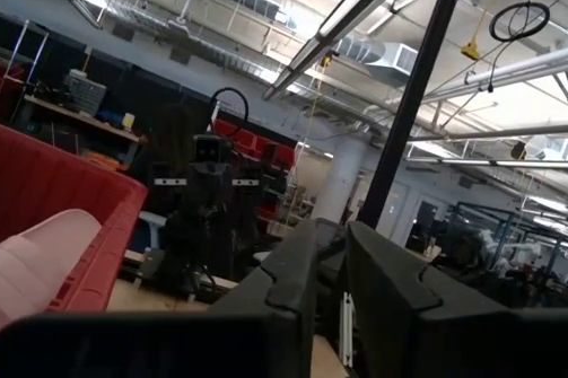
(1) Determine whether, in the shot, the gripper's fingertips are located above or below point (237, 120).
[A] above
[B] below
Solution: [B] below
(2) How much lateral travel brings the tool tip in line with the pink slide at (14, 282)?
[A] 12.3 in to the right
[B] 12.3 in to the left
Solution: [B] 12.3 in to the left
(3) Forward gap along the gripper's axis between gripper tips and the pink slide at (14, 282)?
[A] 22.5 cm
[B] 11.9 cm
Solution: [A] 22.5 cm
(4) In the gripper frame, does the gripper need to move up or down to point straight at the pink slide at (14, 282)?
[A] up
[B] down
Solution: [B] down
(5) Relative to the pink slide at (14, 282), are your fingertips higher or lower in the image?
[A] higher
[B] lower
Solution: [A] higher
